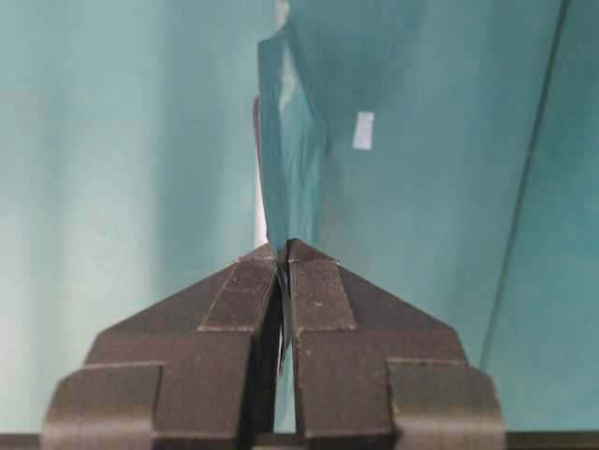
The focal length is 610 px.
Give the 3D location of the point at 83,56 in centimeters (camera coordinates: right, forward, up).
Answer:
(-9.8, 28.2, 8.2)

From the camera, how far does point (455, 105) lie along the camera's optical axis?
0.993ft

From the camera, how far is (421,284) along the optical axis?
338mm

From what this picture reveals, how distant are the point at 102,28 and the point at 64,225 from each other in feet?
0.330

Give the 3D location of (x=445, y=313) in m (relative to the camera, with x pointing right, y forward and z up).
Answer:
(0.085, 0.346, -0.045)

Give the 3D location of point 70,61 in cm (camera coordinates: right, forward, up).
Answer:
(-10.5, 28.3, 8.0)

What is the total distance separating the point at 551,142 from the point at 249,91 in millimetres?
157

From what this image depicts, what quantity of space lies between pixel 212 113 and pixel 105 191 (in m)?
0.068

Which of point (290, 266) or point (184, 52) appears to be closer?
point (290, 266)

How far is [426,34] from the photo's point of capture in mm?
289

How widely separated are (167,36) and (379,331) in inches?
9.07

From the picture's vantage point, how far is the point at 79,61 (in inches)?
11.14

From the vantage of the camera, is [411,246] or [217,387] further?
[411,246]

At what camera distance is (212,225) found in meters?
0.318

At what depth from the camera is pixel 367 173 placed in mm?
313

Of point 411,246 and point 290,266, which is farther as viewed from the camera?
point 411,246

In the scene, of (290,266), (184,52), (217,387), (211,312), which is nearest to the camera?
(217,387)

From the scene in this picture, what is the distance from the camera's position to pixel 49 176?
303 mm

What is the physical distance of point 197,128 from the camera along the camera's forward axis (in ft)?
0.979

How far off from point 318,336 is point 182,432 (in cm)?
2.4

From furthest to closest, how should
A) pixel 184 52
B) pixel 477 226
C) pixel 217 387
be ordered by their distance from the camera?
pixel 477 226, pixel 184 52, pixel 217 387

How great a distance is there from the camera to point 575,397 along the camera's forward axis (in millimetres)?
374

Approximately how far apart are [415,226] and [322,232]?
50mm
